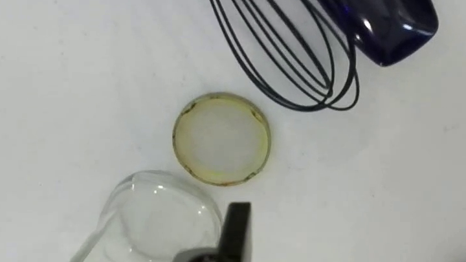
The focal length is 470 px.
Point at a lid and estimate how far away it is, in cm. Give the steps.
Location: (222, 140)
Edge pixels: (173, 139), (270, 139)
Span in the image = 270 - 173 = 97 px
True span: about 6.7 cm
Distance = focal length * true span / span in the image = 470 * 6.7 / 97 = 32.5 cm
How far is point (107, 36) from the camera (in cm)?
29.9
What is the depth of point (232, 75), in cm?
31.0
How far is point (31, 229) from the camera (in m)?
0.365
